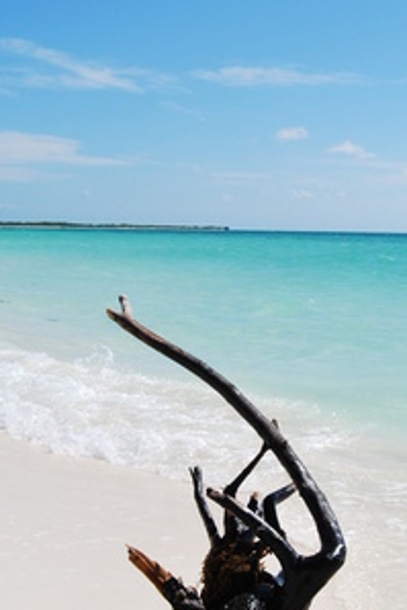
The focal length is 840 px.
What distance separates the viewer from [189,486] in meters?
6.95

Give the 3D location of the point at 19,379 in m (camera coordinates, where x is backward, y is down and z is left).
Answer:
(-11.09, 0.98, 2.37)

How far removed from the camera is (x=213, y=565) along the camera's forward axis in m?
3.70

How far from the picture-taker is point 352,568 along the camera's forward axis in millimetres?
5253

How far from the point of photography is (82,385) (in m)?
10.9

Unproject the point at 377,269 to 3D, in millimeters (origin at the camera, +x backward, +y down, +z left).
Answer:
(-43713, -1862, -9124)

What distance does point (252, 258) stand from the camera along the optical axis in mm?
53738

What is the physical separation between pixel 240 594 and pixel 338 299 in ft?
70.9

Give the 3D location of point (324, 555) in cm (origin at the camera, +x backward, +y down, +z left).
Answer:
(-319, 97, -47)

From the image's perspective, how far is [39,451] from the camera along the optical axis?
7.77 meters

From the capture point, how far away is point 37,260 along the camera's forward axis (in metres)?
44.6

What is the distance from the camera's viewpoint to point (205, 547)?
5.51 m

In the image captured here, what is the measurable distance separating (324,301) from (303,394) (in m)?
13.4

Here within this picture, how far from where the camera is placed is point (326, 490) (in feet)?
22.5

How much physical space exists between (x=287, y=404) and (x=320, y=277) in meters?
25.9
